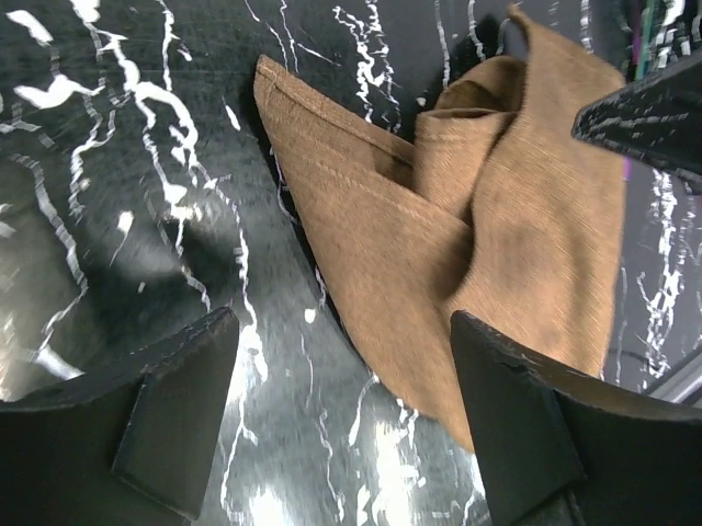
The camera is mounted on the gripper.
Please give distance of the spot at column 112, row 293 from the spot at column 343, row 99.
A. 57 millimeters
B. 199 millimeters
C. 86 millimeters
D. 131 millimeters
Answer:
D. 131 millimeters
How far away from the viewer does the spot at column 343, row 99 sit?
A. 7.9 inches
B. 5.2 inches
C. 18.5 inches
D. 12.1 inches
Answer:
A. 7.9 inches
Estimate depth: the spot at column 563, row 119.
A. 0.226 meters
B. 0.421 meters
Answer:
A. 0.226 meters
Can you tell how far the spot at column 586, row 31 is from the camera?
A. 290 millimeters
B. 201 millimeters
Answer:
A. 290 millimeters
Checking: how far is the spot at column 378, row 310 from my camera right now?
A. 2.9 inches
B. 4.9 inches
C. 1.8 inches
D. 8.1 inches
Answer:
D. 8.1 inches
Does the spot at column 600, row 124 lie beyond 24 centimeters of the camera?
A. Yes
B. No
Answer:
B. No
